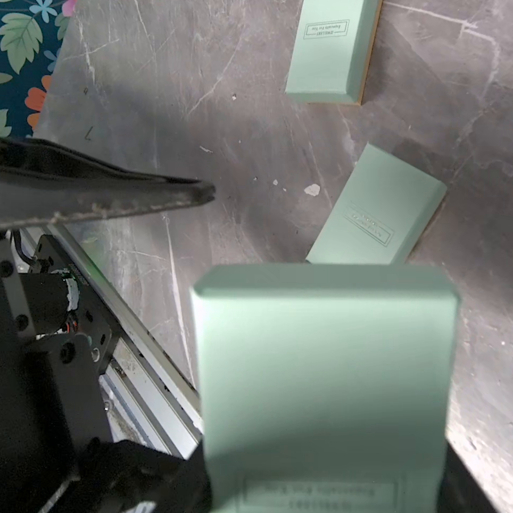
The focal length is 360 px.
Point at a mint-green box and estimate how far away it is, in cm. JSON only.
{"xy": [340, 10], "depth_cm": 23.5}
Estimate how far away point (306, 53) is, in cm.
24.6
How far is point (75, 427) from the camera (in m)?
0.143
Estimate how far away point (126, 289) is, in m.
0.375
